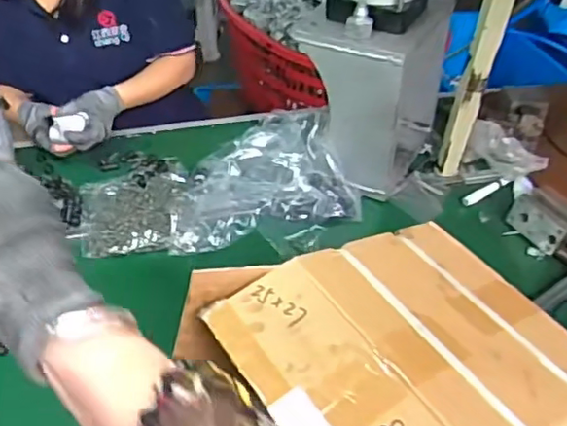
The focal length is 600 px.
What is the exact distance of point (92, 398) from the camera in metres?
0.291

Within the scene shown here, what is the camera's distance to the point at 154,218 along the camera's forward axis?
1.012 metres

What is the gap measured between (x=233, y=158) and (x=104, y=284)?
306mm

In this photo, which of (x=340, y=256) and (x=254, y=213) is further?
(x=254, y=213)

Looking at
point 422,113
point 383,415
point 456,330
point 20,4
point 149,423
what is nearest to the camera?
point 149,423

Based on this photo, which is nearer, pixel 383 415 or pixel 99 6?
pixel 383 415

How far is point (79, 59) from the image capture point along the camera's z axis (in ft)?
3.816

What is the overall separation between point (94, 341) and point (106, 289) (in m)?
0.713

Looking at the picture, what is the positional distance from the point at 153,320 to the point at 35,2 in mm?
647

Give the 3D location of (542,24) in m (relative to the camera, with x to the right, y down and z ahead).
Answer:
(0.823, -0.599, 1.922)

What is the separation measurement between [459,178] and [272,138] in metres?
0.394

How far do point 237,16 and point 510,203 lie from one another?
2.667ft

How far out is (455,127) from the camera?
3.707ft

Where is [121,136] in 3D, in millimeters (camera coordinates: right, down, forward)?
(-333, -156, 1226)

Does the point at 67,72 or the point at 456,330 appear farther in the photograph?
the point at 67,72

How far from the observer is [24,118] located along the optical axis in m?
1.106

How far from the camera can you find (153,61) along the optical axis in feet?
3.980

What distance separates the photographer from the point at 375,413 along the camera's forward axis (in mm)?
528

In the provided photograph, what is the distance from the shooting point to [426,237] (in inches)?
29.23

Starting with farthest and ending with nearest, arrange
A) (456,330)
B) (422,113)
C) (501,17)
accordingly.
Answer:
(422,113) → (501,17) → (456,330)

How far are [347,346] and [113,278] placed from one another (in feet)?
1.755

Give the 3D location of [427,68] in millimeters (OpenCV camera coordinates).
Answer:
(300, -301, 1255)

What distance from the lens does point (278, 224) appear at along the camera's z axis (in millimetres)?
1003
